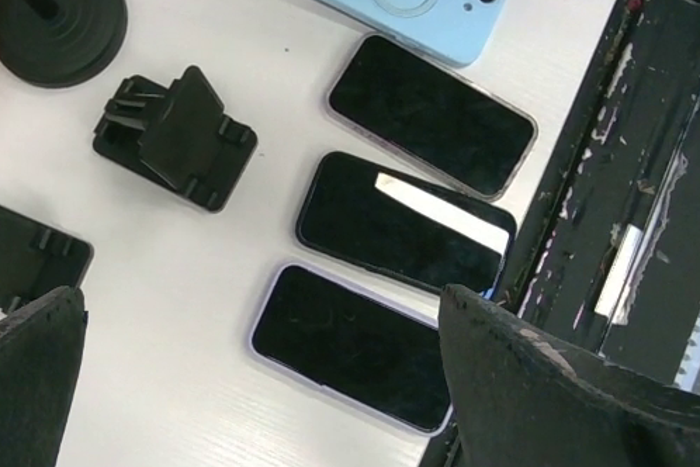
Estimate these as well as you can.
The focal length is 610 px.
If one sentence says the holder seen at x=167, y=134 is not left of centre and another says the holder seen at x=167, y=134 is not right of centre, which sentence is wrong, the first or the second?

the first

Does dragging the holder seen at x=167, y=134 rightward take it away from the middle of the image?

no

